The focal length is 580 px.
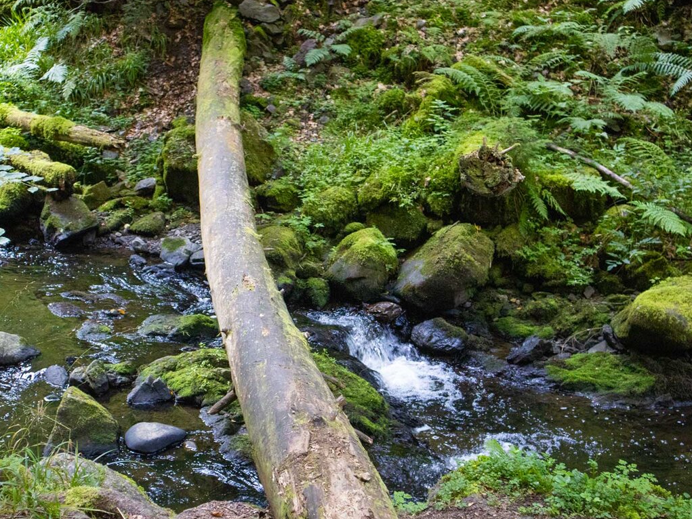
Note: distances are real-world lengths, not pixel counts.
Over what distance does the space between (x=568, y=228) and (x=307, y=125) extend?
13.7 ft

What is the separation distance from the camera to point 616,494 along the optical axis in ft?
9.89

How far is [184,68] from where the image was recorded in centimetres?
984

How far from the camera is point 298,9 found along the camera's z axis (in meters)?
10.5

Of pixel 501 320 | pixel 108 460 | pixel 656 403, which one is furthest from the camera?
pixel 501 320

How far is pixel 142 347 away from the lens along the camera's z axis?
211 inches

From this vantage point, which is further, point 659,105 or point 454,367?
point 659,105

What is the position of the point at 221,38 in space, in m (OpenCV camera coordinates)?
(-2.01, -3.57, 9.30)

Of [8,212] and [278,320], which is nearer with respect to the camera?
[278,320]

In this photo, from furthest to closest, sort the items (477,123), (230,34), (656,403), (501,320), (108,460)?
(230,34) > (477,123) > (501,320) > (656,403) > (108,460)

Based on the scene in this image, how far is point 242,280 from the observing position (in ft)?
14.2

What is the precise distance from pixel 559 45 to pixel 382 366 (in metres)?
6.74

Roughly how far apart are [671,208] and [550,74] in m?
3.58

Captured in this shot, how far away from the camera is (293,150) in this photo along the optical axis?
8.51m

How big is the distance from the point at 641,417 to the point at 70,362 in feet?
16.3

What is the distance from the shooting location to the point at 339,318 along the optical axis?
626cm

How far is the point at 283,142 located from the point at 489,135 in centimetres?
294

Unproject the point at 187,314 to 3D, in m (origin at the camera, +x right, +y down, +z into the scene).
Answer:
(-1.69, 0.58, 6.11)

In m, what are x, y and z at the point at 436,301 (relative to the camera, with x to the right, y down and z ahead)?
(0.97, 0.45, 6.35)

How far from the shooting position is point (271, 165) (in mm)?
8170

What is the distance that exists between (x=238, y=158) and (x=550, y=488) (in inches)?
187

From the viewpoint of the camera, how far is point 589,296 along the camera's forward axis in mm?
6603

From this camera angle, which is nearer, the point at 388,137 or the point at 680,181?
the point at 680,181
